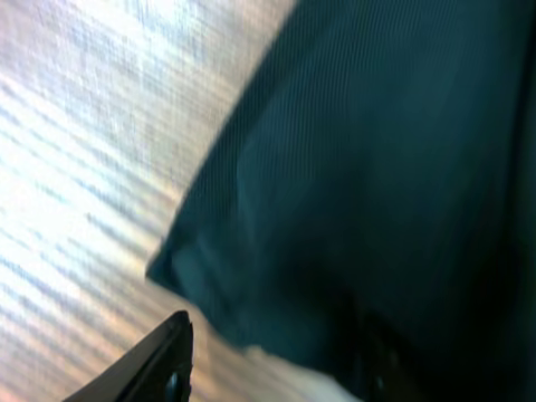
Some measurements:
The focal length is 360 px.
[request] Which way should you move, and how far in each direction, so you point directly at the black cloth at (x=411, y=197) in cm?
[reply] 3.8 right / 2.9 up
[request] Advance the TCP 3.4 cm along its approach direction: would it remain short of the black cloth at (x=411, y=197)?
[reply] No
